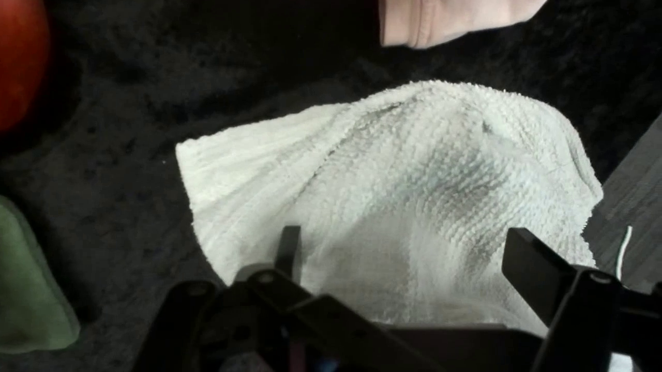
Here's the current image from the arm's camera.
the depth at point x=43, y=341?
7.1 inches.
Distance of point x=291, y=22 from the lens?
7.1 inches.
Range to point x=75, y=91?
6.7 inches.
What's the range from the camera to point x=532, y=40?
8.1 inches.
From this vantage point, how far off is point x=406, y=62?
7.7 inches.
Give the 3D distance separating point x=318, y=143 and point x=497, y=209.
3.4 inches.
